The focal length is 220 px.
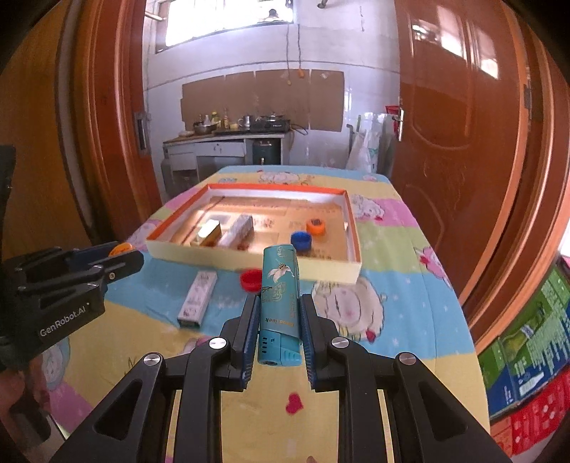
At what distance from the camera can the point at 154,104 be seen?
2.011m

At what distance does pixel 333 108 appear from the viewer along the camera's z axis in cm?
185.3

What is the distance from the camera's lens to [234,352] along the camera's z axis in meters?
0.071

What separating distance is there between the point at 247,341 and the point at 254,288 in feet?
0.543

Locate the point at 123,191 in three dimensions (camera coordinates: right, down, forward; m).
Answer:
(-0.305, -0.102, 0.337)

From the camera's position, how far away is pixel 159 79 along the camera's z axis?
5.972 ft

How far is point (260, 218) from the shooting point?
1.229ft

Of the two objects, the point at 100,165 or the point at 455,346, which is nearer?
the point at 455,346

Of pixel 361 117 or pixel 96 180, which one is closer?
pixel 96 180

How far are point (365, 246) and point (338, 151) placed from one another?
202.2 cm

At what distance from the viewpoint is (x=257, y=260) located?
258 mm

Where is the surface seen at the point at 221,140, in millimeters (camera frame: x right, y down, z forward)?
(-526, -905, 1727)

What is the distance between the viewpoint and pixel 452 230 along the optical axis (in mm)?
538

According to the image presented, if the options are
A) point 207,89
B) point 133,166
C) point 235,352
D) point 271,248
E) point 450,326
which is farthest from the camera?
point 207,89

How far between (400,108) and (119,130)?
1.182m

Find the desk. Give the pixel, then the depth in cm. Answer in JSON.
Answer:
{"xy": [415, 338], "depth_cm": 18.3}

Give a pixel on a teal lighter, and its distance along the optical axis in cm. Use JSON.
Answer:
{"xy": [279, 303], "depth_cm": 11.3}

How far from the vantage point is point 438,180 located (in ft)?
2.021
